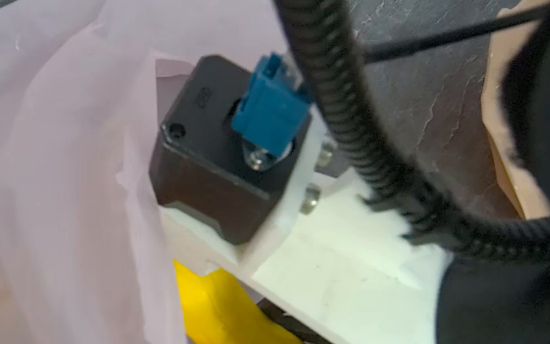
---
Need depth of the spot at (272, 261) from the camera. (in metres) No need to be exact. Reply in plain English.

The spot at (272, 261) is at a depth of 0.12 meters.

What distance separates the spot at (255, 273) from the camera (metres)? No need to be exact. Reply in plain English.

The distance from the camera to the spot at (255, 273) is 0.12 meters.

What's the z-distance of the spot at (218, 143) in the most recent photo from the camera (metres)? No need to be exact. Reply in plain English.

The spot at (218, 143) in the most recent photo sits 0.11 meters from the camera.

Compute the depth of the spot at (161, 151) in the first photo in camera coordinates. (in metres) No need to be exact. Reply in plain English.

Along the camera's viewing axis, the spot at (161, 151) in the first photo is 0.11 meters out.

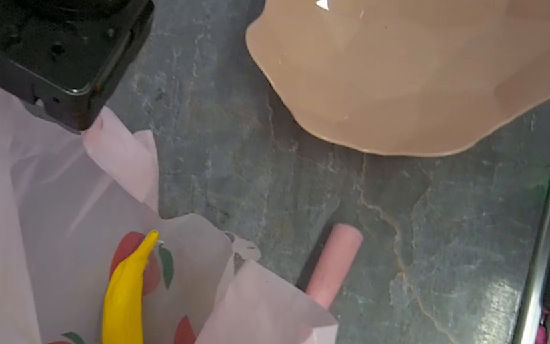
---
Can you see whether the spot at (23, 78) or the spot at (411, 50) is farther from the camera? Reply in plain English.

Of the pair the spot at (23, 78) and the spot at (411, 50), the one farther out is the spot at (411, 50).

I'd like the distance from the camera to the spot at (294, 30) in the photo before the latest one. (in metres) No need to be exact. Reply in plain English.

Along the camera's viewing axis, the spot at (294, 30) in the photo before the latest one is 0.07 meters out.

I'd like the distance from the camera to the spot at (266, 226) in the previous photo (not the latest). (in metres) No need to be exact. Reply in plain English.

In camera coordinates, the spot at (266, 226) in the previous photo (not the latest) has a depth of 0.12 meters.

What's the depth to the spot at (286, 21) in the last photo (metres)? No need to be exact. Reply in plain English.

The distance between the lens and the spot at (286, 21) in the last photo is 0.45 meters.

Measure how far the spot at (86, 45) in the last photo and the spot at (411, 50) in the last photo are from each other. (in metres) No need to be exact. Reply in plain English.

The distance of the spot at (86, 45) in the last photo from the spot at (411, 50) in the last photo is about 0.36 meters.

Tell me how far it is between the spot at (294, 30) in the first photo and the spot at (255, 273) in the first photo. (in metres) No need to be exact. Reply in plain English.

The segment joining the spot at (294, 30) in the first photo and the spot at (255, 273) in the first photo has a length of 0.07 meters.

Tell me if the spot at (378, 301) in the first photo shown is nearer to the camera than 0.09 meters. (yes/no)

no

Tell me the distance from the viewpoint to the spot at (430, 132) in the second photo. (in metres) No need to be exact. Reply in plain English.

The spot at (430, 132) in the second photo is at a depth of 0.39 meters.

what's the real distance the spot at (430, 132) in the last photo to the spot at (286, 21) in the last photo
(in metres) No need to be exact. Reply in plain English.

The spot at (430, 132) in the last photo and the spot at (286, 21) in the last photo are 0.16 meters apart.

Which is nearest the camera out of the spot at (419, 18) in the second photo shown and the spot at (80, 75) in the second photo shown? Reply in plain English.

In the depth comparison of the spot at (419, 18) in the second photo shown and the spot at (80, 75) in the second photo shown, the closer one is the spot at (80, 75) in the second photo shown.

